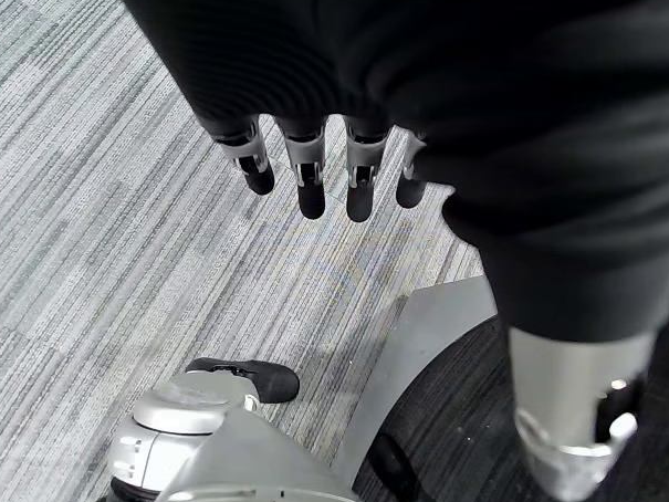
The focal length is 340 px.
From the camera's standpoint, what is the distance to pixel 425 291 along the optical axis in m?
0.589

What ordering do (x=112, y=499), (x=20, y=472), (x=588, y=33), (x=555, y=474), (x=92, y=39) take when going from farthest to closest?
(x=92, y=39) → (x=20, y=472) → (x=112, y=499) → (x=555, y=474) → (x=588, y=33)

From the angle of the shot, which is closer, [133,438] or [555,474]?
[555,474]

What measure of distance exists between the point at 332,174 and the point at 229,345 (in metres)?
0.362

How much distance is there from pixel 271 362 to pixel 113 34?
60.2cm

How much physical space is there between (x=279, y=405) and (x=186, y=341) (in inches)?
7.30

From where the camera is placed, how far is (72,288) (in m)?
0.518

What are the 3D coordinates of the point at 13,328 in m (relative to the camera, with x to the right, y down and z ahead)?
(-0.446, 0.109, 0.491)

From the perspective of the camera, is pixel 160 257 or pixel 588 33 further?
pixel 160 257

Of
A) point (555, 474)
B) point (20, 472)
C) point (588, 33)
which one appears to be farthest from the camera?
point (20, 472)

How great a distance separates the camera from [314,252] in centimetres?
63.5

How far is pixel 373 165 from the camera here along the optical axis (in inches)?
6.53

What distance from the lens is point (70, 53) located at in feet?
1.902

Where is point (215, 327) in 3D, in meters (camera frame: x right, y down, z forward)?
(-0.195, 0.127, 0.568)

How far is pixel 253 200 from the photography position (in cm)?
61.6

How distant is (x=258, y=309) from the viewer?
59.1cm

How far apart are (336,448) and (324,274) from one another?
0.303m

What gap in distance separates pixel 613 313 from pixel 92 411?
2.119 feet

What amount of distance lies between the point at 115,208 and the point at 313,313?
355mm

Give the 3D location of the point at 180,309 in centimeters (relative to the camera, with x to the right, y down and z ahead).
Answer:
(-24.5, 9.4, 55.9)

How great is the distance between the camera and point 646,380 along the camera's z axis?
0.731ft

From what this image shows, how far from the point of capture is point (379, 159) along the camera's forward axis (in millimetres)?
164
